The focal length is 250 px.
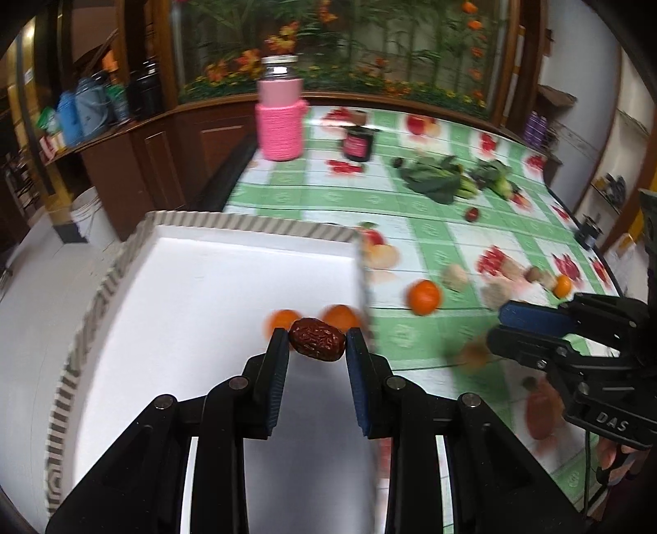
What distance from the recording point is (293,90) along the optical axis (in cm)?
32.2

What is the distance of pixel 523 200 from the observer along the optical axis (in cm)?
40.1

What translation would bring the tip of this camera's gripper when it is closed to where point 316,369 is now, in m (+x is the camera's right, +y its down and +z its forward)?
(0.000, 0.039, 0.047)

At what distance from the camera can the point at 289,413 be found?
6.06 inches

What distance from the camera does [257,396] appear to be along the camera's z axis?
0.075 m

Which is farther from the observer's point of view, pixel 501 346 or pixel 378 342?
pixel 378 342

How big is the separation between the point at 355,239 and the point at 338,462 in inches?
7.58

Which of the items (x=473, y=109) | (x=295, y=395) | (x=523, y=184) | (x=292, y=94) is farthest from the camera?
(x=473, y=109)

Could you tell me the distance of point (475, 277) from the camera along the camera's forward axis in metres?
0.251

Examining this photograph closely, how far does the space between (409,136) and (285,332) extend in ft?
1.818

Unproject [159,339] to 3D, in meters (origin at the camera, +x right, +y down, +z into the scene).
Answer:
(-0.129, 0.057, 0.175)

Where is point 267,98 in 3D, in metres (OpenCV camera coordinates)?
(-0.077, -0.266, 0.326)

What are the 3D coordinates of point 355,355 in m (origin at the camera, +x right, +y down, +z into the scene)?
(0.016, 0.035, 0.096)

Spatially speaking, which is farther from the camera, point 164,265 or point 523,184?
point 523,184

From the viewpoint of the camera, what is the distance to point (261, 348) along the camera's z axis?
185 mm

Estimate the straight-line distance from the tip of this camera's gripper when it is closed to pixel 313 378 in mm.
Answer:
61

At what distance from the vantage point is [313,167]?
39.8 centimetres

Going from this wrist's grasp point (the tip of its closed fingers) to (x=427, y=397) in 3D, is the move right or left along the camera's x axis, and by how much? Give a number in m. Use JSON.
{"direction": "right", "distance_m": 0.039}

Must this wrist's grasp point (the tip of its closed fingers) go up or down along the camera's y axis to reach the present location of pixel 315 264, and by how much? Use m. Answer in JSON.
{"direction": "up", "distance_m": 0.040}

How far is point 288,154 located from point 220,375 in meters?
0.362

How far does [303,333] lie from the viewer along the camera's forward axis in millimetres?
117

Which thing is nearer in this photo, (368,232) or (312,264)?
(312,264)

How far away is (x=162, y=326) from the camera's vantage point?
0.599 feet

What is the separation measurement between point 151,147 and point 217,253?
1.213 metres

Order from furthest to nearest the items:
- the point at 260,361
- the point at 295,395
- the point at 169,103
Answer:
the point at 169,103, the point at 295,395, the point at 260,361

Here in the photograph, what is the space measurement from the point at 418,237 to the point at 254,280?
7.79 inches

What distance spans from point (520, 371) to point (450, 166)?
34.7 centimetres
